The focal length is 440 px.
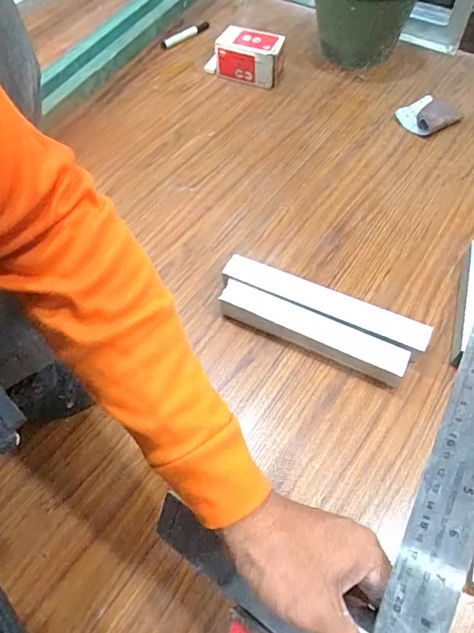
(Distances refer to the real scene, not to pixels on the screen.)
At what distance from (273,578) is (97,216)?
9.23 inches

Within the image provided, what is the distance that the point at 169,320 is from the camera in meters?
0.29

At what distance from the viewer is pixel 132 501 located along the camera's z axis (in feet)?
1.68

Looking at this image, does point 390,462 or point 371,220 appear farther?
point 371,220

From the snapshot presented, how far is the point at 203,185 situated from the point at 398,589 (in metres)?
0.68

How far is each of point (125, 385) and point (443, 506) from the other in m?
0.20

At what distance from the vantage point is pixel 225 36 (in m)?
0.92

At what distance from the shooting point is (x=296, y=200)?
763 millimetres

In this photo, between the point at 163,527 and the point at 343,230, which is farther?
the point at 343,230

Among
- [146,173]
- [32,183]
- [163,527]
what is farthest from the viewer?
[146,173]

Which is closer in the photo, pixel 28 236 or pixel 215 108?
pixel 28 236

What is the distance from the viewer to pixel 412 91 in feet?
2.98

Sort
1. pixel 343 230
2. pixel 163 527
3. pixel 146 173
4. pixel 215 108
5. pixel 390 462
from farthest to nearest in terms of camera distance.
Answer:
pixel 215 108
pixel 146 173
pixel 343 230
pixel 390 462
pixel 163 527

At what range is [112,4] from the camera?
3.683 feet

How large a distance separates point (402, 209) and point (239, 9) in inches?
35.02

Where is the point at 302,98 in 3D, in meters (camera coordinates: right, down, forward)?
(0.137, -0.452, 0.923)

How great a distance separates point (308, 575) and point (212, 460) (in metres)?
0.08

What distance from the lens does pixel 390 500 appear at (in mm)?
507

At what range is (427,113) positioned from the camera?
2.788ft

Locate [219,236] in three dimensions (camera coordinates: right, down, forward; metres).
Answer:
(-0.029, -0.130, 0.724)

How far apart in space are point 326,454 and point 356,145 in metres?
0.58

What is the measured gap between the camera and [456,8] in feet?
3.08

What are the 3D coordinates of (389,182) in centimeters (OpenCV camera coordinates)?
(26.6, -23.3, 77.6)
